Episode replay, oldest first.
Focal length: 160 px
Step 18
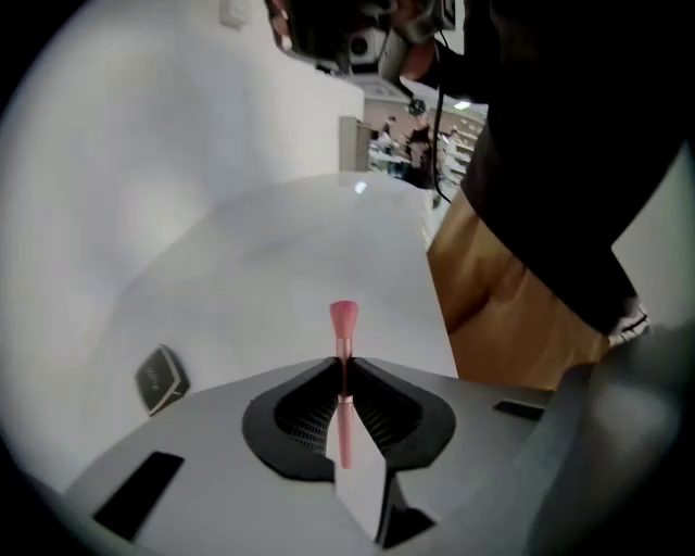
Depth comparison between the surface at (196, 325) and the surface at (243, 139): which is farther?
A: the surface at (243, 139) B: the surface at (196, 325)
A: the surface at (243, 139)
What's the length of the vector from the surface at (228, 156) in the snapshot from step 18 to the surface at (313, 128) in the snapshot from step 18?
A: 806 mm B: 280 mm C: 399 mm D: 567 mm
D: 567 mm
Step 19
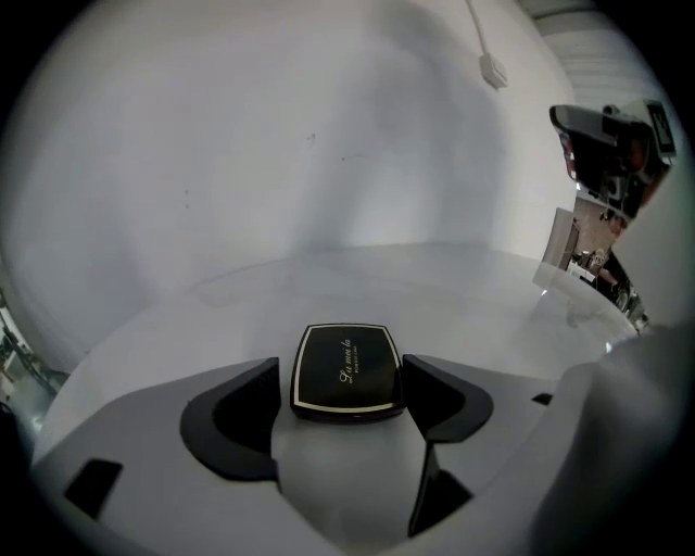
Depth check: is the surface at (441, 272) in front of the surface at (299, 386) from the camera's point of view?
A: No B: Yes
A: No
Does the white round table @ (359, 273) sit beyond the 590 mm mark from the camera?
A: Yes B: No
B: No
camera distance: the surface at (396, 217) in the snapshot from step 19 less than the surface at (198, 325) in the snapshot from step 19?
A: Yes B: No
B: No
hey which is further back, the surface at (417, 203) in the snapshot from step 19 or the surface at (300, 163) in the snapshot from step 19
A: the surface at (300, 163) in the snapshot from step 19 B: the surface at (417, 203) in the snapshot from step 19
B: the surface at (417, 203) in the snapshot from step 19
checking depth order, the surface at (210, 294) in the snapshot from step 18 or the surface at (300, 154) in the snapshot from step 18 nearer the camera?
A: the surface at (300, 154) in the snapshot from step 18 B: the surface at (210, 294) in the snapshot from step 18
B: the surface at (210, 294) in the snapshot from step 18
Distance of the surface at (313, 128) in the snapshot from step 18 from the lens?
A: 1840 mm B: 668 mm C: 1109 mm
B: 668 mm
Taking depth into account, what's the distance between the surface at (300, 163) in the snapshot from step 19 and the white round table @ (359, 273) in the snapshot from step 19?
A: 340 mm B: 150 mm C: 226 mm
C: 226 mm
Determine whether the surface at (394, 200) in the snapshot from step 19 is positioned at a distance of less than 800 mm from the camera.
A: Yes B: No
A: Yes
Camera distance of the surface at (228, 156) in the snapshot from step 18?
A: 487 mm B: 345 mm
B: 345 mm
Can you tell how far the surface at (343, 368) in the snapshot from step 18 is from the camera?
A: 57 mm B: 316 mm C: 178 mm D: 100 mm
D: 100 mm
